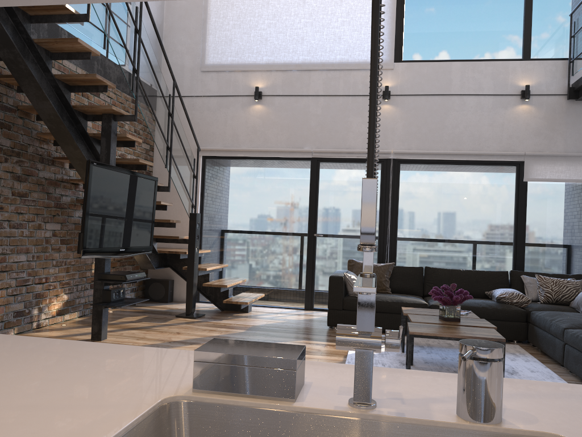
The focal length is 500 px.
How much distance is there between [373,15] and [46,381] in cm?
89

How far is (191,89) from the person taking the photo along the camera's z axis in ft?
23.1

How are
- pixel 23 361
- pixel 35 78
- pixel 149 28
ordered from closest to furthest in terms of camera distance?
pixel 23 361 < pixel 35 78 < pixel 149 28

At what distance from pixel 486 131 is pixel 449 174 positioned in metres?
0.69

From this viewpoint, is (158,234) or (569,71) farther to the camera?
(158,234)

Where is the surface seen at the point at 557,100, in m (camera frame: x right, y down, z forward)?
(3.29, -1.55, 6.23)

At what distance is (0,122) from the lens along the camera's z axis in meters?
4.24

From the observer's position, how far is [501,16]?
21.1ft

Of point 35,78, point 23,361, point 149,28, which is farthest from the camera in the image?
point 149,28

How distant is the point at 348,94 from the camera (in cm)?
667

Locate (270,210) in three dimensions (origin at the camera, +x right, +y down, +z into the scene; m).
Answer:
(-0.28, -0.22, 6.89)

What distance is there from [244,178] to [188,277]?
176 centimetres

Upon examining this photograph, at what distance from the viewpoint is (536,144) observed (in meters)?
6.26

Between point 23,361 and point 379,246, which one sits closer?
point 23,361

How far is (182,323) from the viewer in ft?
17.8

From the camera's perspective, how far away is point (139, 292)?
270 inches

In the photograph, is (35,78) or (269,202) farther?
(269,202)

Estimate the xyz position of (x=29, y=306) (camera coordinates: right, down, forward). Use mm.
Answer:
(-2432, 744, 4682)

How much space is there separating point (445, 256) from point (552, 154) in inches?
70.4

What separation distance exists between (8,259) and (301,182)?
12.0 ft

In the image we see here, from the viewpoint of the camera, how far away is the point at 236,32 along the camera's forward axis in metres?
6.94

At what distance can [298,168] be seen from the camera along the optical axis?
6.83 metres

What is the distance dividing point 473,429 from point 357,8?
6661 millimetres
